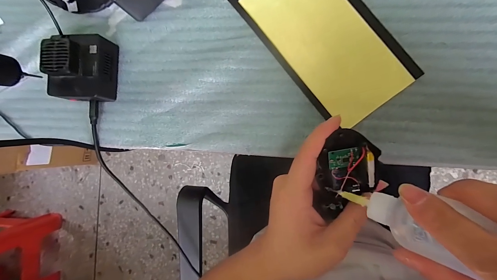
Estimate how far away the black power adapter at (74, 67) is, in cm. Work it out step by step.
Edges: (39, 67), (118, 67)
Real span ≈ 9.9 cm
Span in pixels = 118 − 39 = 79 px
Focal length ≈ 220 px
Depth = focal length × real span / span in pixels = 220 × 9.9 / 79 = 27.6 cm
